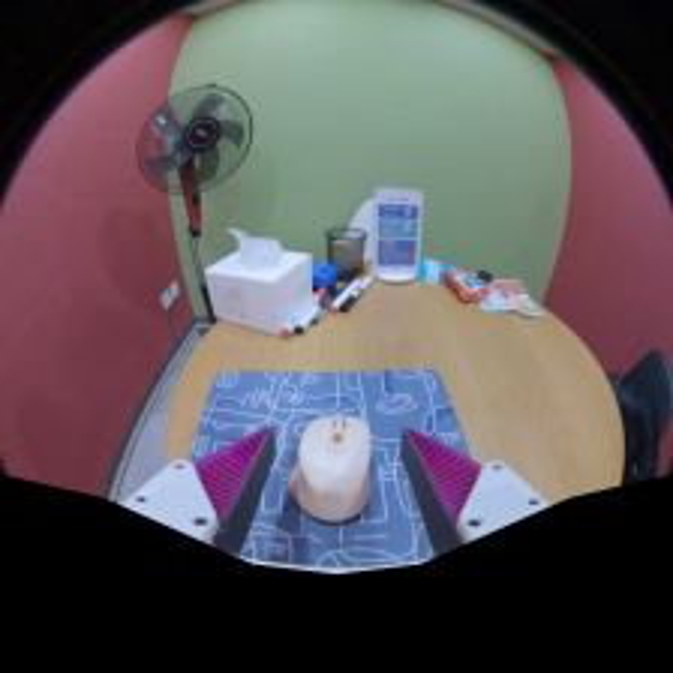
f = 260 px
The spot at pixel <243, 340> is 0.00 metres above the work surface.
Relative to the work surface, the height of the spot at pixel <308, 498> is 0.03 metres.
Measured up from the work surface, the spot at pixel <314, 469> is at 0.05 metres.
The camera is 0.25 metres above the work surface.
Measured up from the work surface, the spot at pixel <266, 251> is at 0.12 metres.
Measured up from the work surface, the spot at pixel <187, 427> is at 0.00 metres.
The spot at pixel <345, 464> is 0.05 metres above the work surface.
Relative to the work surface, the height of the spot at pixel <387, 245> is 0.08 metres.
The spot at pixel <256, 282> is 0.09 metres above the work surface.
